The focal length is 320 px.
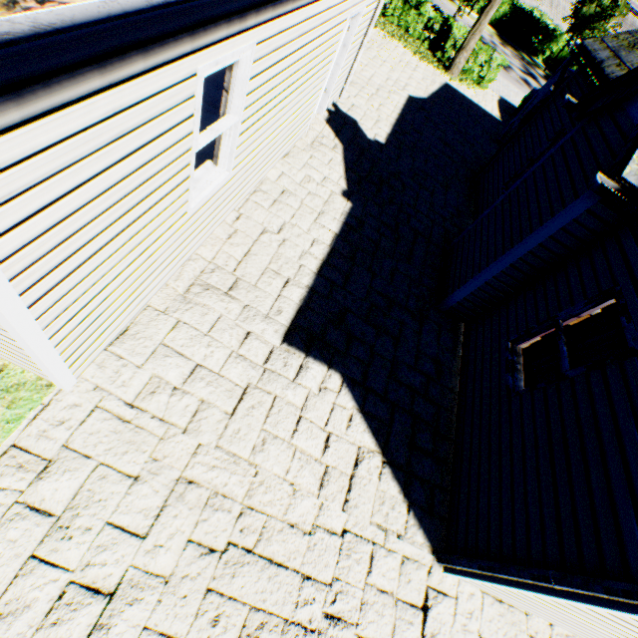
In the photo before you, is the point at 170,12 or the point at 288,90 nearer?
the point at 170,12

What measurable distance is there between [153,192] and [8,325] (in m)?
1.52

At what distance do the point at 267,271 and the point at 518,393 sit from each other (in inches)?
157

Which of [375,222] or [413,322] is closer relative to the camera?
[413,322]

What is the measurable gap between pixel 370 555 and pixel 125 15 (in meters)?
4.81

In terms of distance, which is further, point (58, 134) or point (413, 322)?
point (413, 322)

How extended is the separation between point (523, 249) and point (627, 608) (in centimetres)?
411

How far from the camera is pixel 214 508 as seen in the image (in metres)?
3.33

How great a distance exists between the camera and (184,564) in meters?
3.03

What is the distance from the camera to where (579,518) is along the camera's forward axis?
2.91 metres

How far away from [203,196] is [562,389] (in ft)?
16.0

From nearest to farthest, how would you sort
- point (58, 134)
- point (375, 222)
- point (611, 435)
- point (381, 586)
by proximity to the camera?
point (58, 134), point (611, 435), point (381, 586), point (375, 222)

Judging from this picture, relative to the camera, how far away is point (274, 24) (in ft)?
11.0

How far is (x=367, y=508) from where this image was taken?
154 inches

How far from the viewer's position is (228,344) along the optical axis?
426 centimetres

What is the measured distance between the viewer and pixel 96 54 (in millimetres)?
1700

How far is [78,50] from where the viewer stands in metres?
1.60

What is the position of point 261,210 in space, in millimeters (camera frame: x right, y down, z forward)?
(-1025, -1934, 5703)

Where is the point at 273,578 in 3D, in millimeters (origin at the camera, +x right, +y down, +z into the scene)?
(-461, 2638, 3240)

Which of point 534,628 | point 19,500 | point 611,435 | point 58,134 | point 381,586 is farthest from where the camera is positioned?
point 534,628

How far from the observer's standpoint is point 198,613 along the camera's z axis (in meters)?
2.91

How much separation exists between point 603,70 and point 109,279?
899 centimetres

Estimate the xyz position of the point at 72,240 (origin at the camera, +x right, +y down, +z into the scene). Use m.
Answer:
(-1.75, -0.55, 2.26)
